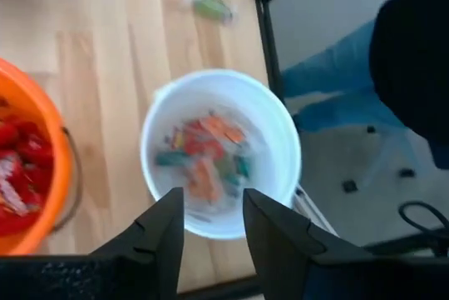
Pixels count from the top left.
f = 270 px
What is the two-direction offset between the gripper axis and the orange bucket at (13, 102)? Roughly is fine. Spell it out.
left: seven inches, up: one inch
Tell me the along-axis distance from the gripper's tips to the orange bucket. Roughly is fine. Spell it out.
five inches
